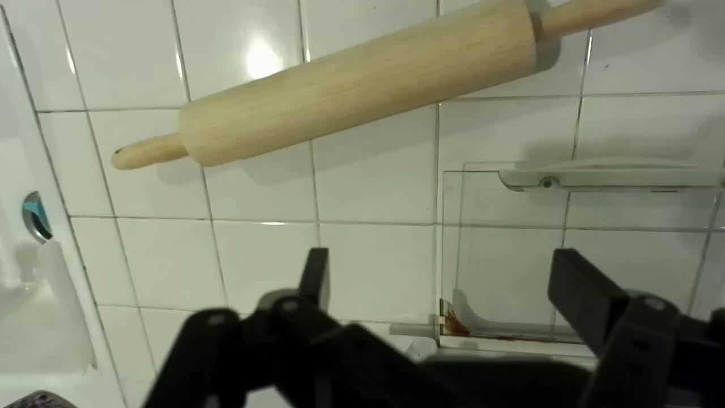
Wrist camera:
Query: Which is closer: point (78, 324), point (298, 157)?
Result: point (298, 157)
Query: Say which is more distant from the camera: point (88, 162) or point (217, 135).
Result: point (88, 162)
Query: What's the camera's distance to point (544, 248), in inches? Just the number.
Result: 14.7
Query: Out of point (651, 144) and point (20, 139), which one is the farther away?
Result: point (20, 139)
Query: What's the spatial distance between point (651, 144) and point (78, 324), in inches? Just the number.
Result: 24.4
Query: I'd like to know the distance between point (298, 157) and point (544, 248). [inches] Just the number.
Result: 9.3
